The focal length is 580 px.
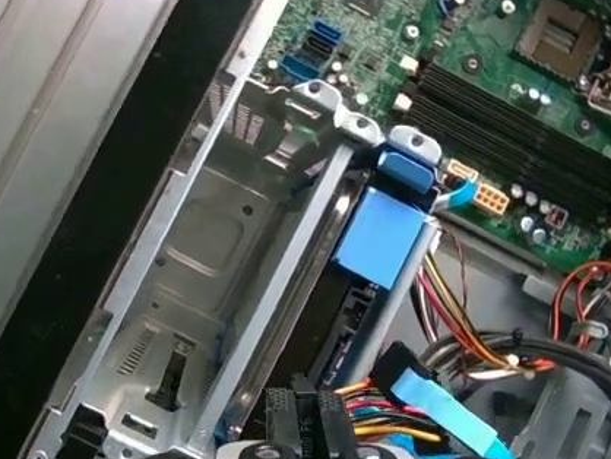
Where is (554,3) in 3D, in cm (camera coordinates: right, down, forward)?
(14.5, -13.2, 34.0)

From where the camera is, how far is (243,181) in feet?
1.099

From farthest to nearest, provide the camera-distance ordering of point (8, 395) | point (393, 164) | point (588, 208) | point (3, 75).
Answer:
point (588, 208)
point (3, 75)
point (393, 164)
point (8, 395)

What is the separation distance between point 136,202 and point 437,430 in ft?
0.382

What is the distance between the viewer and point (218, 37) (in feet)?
0.526

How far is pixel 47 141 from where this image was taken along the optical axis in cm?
32.3

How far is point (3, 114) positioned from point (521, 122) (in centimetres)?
29.8

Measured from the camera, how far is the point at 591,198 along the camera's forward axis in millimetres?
341

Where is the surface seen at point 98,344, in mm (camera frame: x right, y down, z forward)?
(-60, 33, 164)

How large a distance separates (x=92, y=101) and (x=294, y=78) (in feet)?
0.389

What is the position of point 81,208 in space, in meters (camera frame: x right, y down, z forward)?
(-0.062, -0.006, 0.156)

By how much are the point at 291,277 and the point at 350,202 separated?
3.1 centimetres

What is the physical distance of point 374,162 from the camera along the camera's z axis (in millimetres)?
190

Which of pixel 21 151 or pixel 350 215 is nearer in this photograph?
pixel 350 215

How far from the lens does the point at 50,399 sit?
0.162 metres

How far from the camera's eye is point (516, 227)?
34.2 centimetres

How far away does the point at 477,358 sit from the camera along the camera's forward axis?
295 mm

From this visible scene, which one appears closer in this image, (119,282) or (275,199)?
(119,282)

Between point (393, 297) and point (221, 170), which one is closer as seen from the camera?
point (393, 297)

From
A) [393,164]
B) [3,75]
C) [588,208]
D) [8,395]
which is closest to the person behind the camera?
[8,395]

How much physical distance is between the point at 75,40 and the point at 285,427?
0.279 meters

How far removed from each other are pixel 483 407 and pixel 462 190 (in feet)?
0.477

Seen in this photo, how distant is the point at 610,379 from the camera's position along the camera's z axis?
0.270 metres
